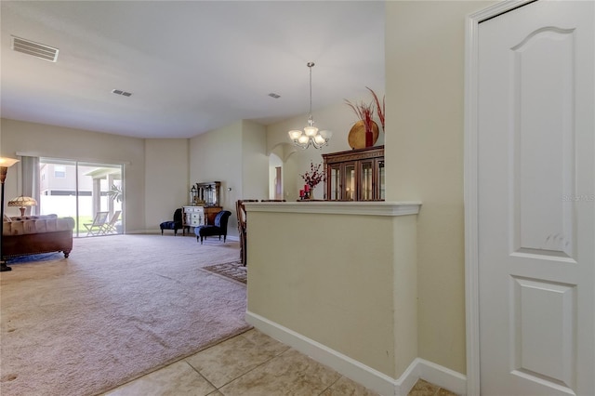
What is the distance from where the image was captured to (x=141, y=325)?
2221mm

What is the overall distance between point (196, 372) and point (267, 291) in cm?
69

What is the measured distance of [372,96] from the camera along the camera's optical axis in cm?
525

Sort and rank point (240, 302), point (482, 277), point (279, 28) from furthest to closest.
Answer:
point (279, 28), point (240, 302), point (482, 277)

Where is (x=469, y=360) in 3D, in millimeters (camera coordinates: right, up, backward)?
(924, -874, -1418)

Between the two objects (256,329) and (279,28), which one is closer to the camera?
(256,329)

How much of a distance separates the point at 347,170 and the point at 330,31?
221cm

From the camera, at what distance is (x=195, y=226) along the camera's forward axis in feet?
26.2

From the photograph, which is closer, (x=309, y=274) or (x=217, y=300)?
(x=309, y=274)

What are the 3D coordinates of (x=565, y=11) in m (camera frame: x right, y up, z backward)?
(1.21, 0.84, -1.19)

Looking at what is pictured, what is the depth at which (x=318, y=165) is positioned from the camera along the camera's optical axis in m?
6.44

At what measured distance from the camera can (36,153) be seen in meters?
7.05

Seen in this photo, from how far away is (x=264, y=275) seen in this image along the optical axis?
213 centimetres

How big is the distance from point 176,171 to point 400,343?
364 inches

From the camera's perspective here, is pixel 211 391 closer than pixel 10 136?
Yes

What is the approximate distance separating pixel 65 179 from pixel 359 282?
955 centimetres

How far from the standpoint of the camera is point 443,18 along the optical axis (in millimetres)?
1507

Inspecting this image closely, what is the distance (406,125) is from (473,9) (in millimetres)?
657

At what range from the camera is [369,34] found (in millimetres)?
3369

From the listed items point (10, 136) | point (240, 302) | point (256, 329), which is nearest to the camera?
point (256, 329)

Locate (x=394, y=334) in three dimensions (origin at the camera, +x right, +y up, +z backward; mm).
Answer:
(519, -728, -1407)

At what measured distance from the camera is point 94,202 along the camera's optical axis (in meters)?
8.36

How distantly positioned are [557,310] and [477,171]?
72cm
